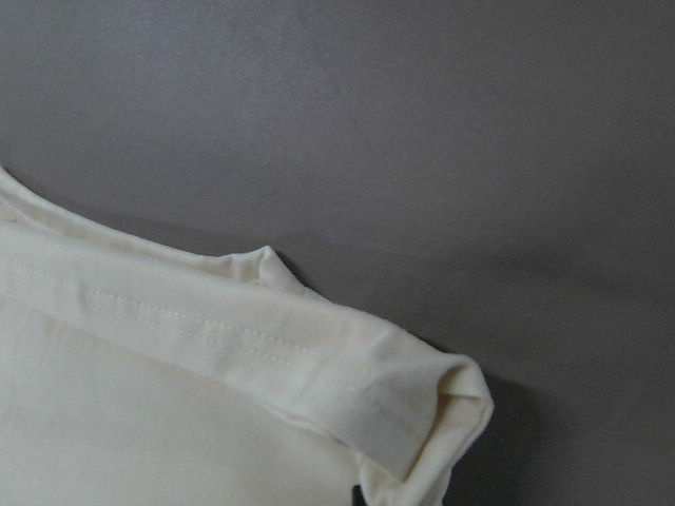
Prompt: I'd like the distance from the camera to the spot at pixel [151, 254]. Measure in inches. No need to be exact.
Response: Approximately 8 inches.

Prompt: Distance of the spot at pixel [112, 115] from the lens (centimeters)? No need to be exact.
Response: Around 21 centimeters.

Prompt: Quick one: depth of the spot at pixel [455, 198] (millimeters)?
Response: Maybe 161 millimeters.

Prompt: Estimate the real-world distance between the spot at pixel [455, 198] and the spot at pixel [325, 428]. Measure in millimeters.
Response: Around 86 millimeters.

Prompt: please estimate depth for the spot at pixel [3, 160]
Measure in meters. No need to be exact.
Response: Roughly 0.23 meters from the viewpoint.

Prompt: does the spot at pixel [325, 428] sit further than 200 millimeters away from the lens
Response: No

